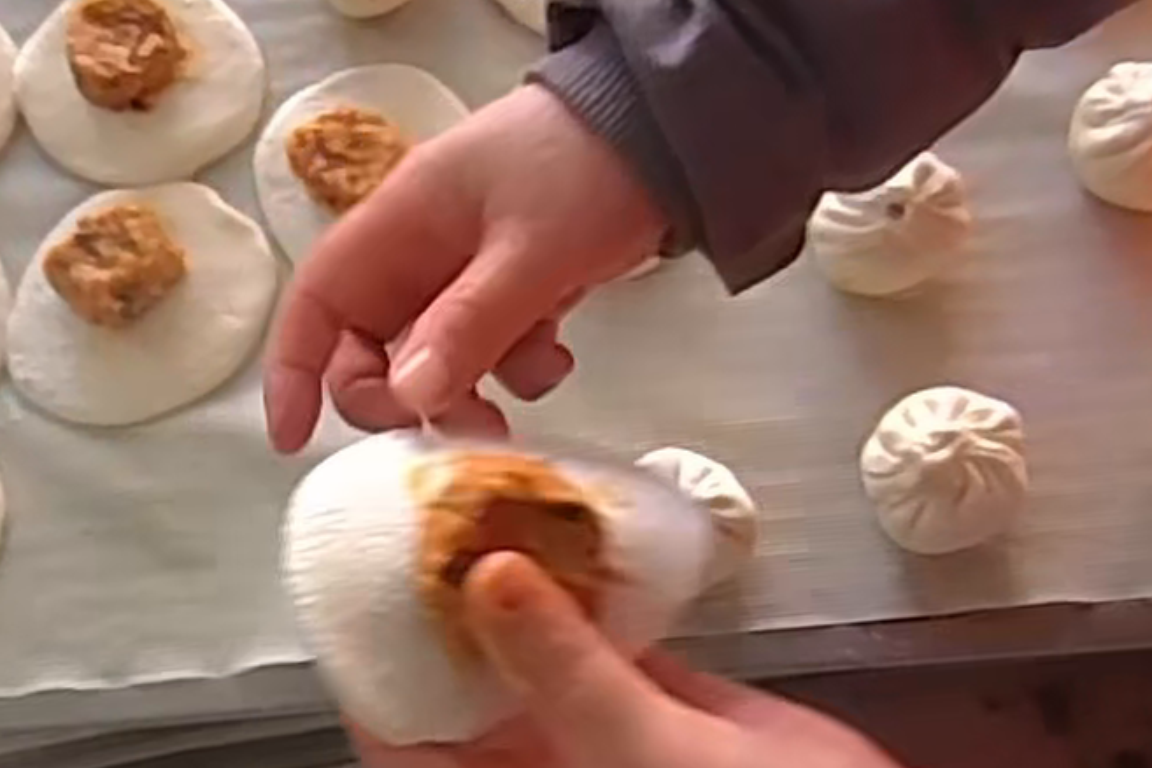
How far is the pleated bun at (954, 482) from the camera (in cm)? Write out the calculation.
Edges: (941, 386), (941, 558)
Real span: about 6.1 cm
Span in pixels = 558 - 386 = 172 px
Focal length: about 1390 px
Distance = focal length * real span / span in pixels = 1390 * 6.1 / 172 = 49.3 cm
